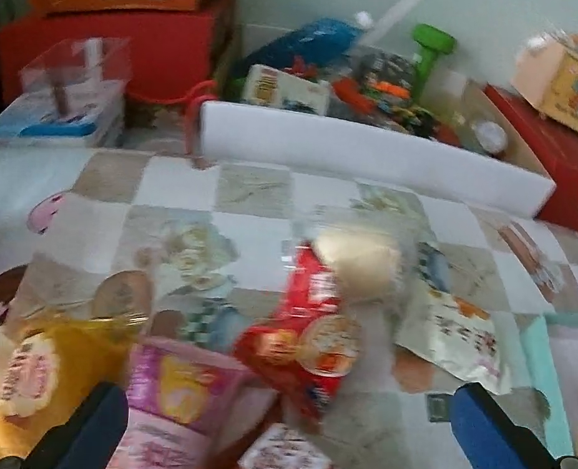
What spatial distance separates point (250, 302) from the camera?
237mm

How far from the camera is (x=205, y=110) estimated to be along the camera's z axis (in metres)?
0.343

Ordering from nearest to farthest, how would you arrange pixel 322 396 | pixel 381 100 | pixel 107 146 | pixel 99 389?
1. pixel 99 389
2. pixel 322 396
3. pixel 107 146
4. pixel 381 100

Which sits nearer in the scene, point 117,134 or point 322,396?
point 322,396

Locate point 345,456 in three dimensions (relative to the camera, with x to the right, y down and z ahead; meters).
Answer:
(0.031, 0.118, 0.179)

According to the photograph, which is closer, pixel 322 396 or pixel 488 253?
pixel 322 396

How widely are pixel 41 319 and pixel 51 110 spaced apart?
0.276m

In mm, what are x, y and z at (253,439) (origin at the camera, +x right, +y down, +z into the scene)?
(-16, 93, 157)

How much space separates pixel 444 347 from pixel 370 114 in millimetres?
347

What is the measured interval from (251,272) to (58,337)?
134 mm

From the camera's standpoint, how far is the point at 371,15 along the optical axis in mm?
551

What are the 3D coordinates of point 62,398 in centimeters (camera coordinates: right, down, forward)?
(-9.8, 6.8, 13.3)

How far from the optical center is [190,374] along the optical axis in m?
0.166

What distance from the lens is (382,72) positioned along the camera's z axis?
53.4cm

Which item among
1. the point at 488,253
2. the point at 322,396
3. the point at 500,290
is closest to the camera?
the point at 322,396

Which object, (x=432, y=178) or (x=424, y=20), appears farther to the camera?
(x=424, y=20)

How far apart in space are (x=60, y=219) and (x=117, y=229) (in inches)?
1.75

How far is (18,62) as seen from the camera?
1.250 ft

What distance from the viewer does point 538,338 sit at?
9.25 inches

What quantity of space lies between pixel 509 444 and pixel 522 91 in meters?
0.694

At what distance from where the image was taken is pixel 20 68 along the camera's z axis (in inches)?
15.24

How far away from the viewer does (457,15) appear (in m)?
0.532

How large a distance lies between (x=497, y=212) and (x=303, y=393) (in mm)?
310
